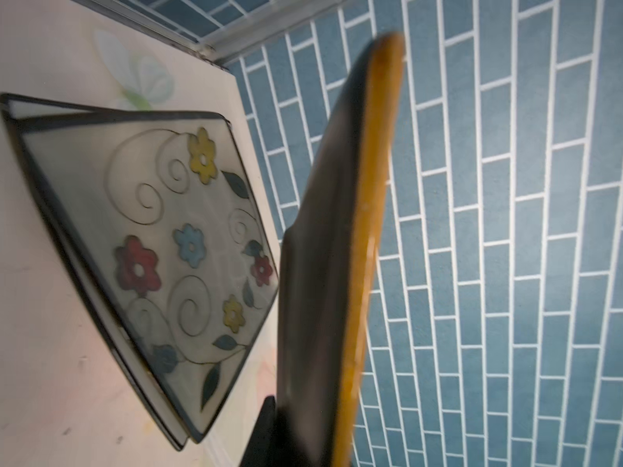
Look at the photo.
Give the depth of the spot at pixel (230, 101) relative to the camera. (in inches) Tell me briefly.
15.6 inches from the camera.
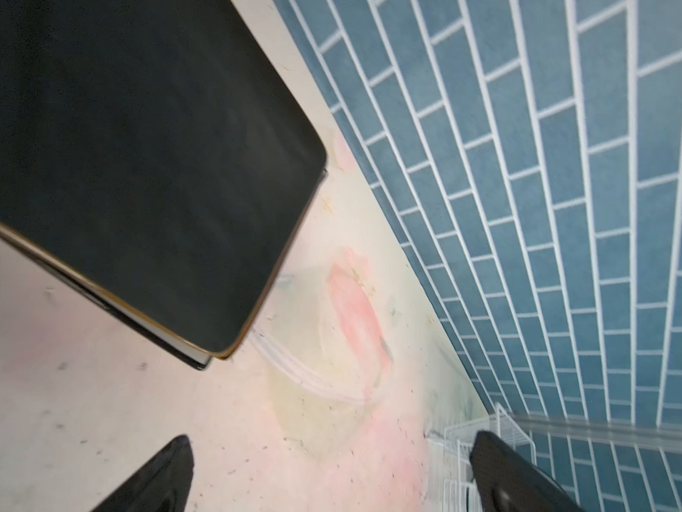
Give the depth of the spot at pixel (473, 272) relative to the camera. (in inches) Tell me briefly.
21.1 inches from the camera.
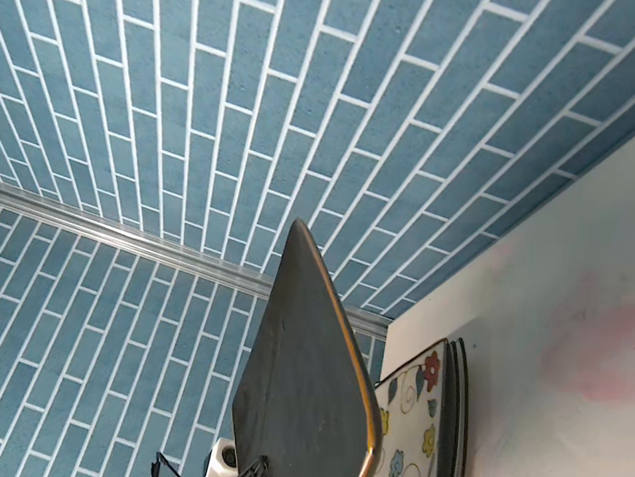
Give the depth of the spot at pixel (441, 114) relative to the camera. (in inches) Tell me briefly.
20.8 inches from the camera.
